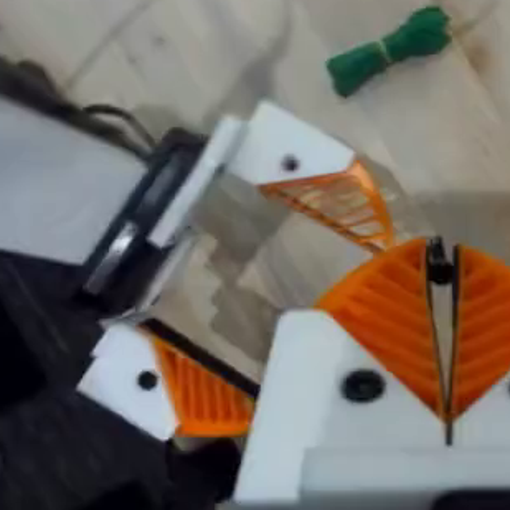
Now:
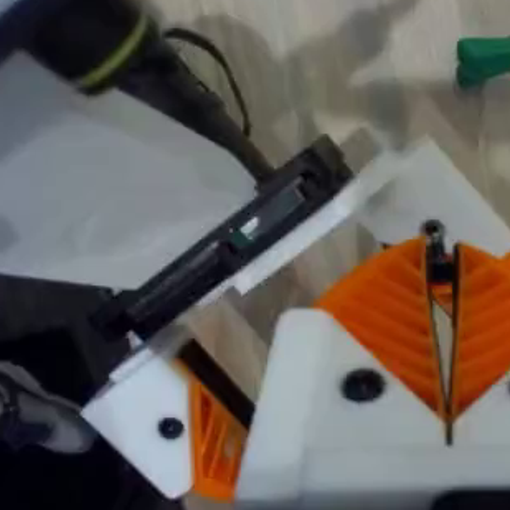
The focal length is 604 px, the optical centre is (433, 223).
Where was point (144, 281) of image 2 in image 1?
[85, 258]
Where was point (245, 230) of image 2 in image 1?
[148, 200]
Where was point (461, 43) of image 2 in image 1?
[328, 63]
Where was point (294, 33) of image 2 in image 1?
[202, 100]
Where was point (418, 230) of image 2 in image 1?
[276, 167]
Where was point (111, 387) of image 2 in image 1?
[94, 360]
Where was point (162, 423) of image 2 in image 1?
[140, 377]
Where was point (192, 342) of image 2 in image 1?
[147, 319]
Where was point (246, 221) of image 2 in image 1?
[146, 193]
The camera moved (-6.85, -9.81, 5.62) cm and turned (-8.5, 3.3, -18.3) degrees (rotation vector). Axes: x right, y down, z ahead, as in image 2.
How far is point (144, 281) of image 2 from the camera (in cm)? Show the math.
In image 1: (85, 258)
Lens distortion: small
Corrected for the turn = (85, 258) rotated by (8.5, -3.3, 18.3) degrees = (53, 46)
Shift in y = 46 - 281 = -235 px
Pixels from centre = 46 - 223 = -177 px
Depth = (focal length · move down - pixels from centre · move ahead) / shift = (604 · (-9.81) - (-177) · 5.62) / (-235) = (-5925.24 - (-994.74)) / (-235) = -4930.5 / (-235) = 21.0 cm
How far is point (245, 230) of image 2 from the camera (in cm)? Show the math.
In image 1: (148, 200)
Lens distortion: small
Corrected for the turn = (148, 200) rotated by (8.5, -3.3, 18.3) degrees = (134, 8)
Shift in y = 8 - 230 = -222 px
Pixels from centre = 8 - 223 = -215 px
Depth = (focal length · move down - pixels from centre · move ahead) / shift = (604 · (-9.81) - (-215) · 5.62) / (-222) = (-5925.24 - (-1208.3)) / (-222) = -4716.94 / (-222) = 21.2 cm
